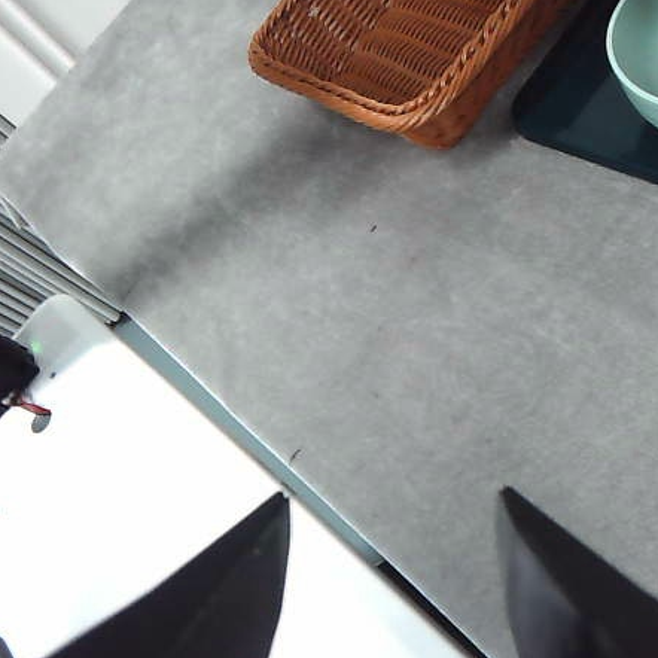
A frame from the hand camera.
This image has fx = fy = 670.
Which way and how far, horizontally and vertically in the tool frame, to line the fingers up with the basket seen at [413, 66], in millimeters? Move the gripper 16 millimeters right and 88 millimeters up.
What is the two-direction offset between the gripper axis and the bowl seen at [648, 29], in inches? In the gripper frame, pointing the fingers straight at the bowl seen at [648, 29] calls for a shift of 5.4 inches right and 4.0 inches up.
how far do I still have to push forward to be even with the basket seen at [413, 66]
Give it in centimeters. 41.7 centimeters.
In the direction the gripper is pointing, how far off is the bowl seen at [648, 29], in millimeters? Looks like 296 millimeters.
